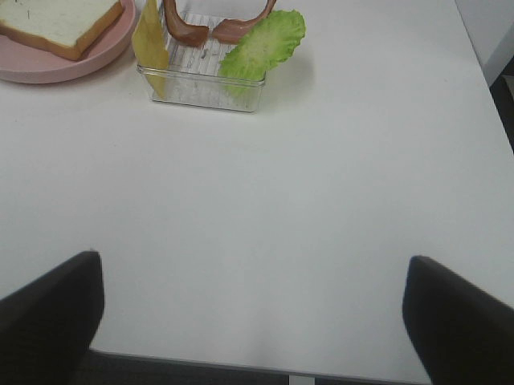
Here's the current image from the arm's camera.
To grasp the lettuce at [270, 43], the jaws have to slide right.
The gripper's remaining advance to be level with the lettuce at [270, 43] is 14 inches.
